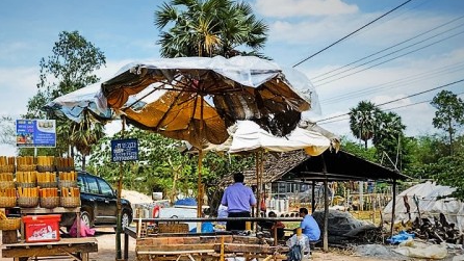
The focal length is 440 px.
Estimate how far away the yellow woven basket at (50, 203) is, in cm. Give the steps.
Edges: (39, 203), (59, 202)
True span ≈ 33.7 cm
Span in pixels = √((59 - 39)² + (203 - 202)²) = 20 px
Distance = focal length × true span / span in pixels = 440 × 33.7 / 20 = 741.4 cm
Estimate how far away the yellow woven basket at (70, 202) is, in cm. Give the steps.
Edges: (60, 202), (80, 202)
True span ≈ 35.1 cm
Span in pixels = 80 - 60 = 20 px
Distance = focal length × true span / span in pixels = 440 × 35.1 / 20 = 772.2 cm
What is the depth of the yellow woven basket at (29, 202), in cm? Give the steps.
Edges: (17, 202), (38, 202)
True span ≈ 35.4 cm
Span in pixels = 38 - 17 = 21 px
Distance = focal length × true span / span in pixels = 440 × 35.4 / 21 = 741.7 cm
